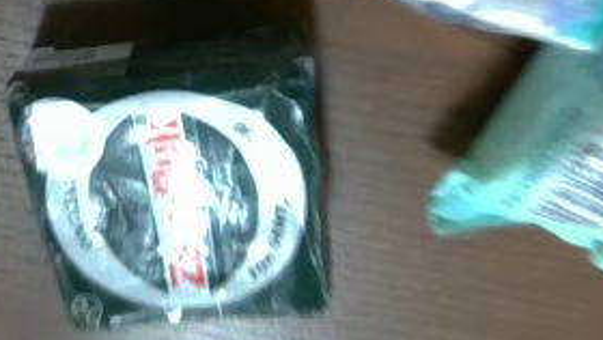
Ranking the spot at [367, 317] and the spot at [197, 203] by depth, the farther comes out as the spot at [367, 317].
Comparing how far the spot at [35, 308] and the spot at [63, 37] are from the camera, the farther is the spot at [35, 308].
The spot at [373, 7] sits 15.7 cm from the camera.
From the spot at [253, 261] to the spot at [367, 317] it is 5.8 cm.
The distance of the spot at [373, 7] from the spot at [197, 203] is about 5.7 cm.
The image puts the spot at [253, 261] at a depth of 15.4 cm.
